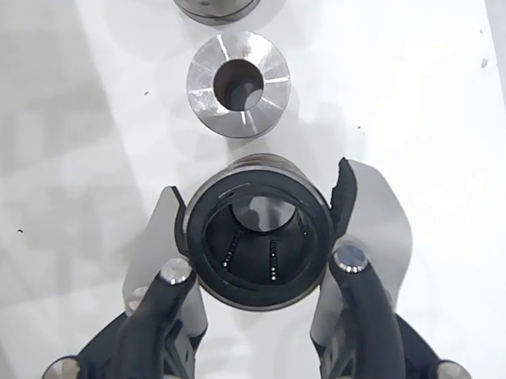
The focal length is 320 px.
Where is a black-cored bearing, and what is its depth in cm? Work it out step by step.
Position in the image: (247, 264)
Opposite edges: (217, 173), (301, 298)
Apparent span = sqrt((301 - 217)^2 + (298 - 173)^2) = 151 px
True span: about 4.8 cm
Distance from the camera = focal length * true span / apparent span = 320 * 4.8 / 151 = 10.2 cm
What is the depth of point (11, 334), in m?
0.190
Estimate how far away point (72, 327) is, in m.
0.188
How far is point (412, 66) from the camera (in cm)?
15.9
